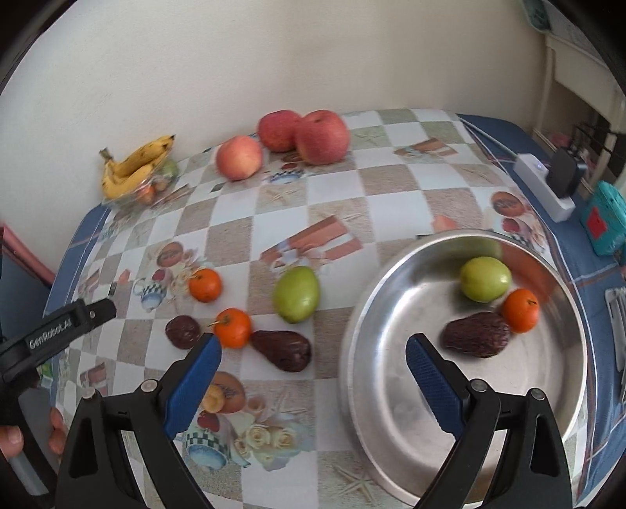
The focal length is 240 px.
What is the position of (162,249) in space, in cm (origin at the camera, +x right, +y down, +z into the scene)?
(-21.1, -2.8, 29.3)

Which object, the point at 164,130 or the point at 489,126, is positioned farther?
the point at 164,130

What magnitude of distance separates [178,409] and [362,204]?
0.780 feet

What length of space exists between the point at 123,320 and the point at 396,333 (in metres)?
0.333

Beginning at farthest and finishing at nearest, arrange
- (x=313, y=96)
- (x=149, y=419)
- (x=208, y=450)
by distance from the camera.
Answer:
(x=313, y=96) → (x=208, y=450) → (x=149, y=419)

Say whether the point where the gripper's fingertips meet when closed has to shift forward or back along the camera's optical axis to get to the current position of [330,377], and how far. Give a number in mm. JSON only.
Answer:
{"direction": "forward", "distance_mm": 45}

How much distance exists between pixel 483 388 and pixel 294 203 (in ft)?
0.828

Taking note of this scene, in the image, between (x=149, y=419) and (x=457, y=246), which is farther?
(x=457, y=246)

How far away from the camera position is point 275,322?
0.682 feet

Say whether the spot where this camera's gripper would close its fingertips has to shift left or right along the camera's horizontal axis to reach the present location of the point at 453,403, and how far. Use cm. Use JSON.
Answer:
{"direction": "right", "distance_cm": 4.8}

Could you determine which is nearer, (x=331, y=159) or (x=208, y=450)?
(x=208, y=450)

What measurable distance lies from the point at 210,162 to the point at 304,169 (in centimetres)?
21.3

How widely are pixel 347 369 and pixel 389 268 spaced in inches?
3.18

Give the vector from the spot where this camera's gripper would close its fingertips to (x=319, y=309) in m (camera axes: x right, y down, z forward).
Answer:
(0.006, -0.002, 0.077)

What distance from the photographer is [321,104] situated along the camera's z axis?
1.197ft

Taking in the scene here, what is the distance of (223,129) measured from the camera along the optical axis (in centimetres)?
39.9

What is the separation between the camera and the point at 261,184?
0.308m

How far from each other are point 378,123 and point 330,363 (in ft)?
1.190

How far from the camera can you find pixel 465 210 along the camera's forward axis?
21.5cm

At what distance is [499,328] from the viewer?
0.131m

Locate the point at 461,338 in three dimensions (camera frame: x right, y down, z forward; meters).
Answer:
(0.110, 0.051, 0.147)

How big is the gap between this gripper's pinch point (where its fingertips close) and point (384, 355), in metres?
0.076

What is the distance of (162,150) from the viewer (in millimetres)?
325

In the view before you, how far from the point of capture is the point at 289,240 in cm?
24.6

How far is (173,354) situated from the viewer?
0.209 meters

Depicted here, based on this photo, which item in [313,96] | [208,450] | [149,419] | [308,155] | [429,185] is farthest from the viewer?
[313,96]

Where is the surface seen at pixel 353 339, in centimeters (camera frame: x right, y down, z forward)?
(2.8, 4.7, 15.6)
